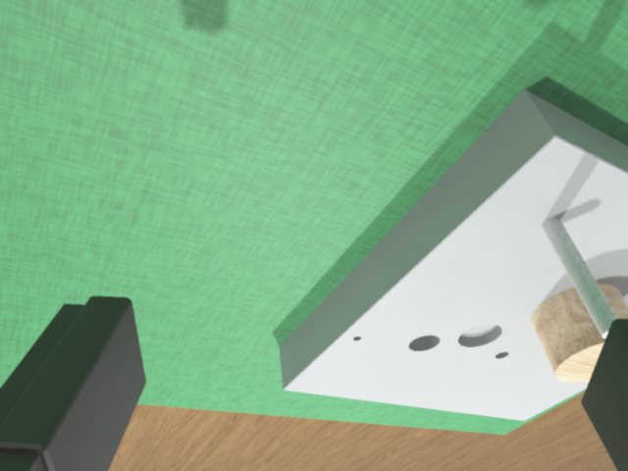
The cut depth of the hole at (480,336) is 0.6 cm.
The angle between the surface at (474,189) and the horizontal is 90 deg.
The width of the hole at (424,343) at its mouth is 1.8 cm.
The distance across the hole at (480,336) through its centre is 2.6 cm.
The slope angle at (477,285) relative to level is 0 deg.
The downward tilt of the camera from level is 40 deg.
